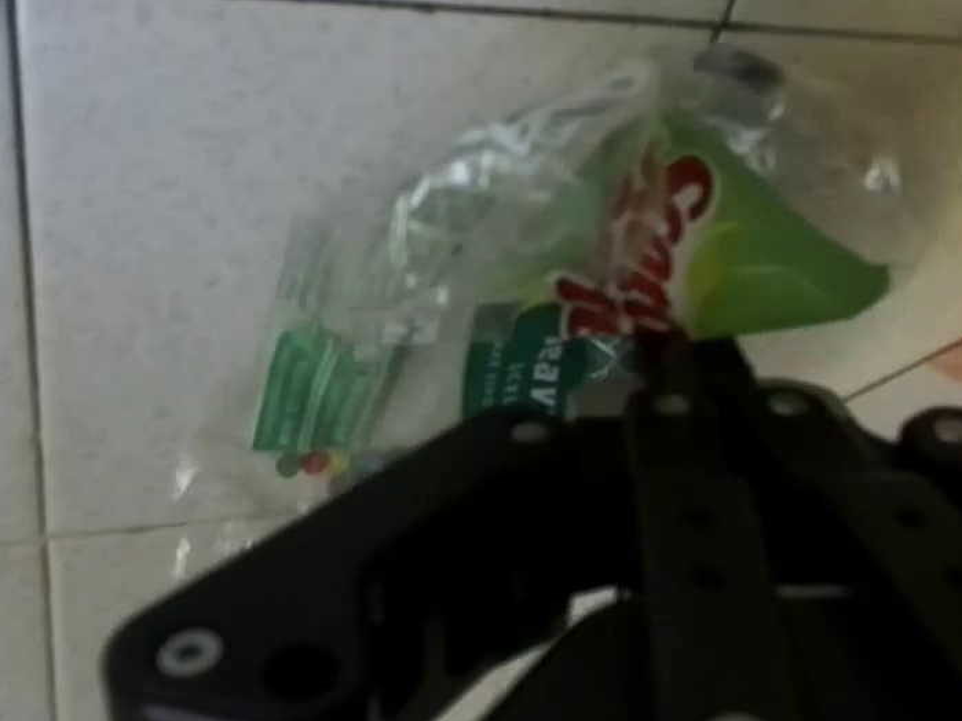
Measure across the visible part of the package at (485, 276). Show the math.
Real size ≈ 12.2 cm
Edges: (264, 353), (887, 137)
Size in the image = √((887 - 264)² + (353 - 137)²) = 659 px
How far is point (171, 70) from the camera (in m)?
0.144
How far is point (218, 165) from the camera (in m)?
0.155
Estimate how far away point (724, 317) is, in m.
0.154
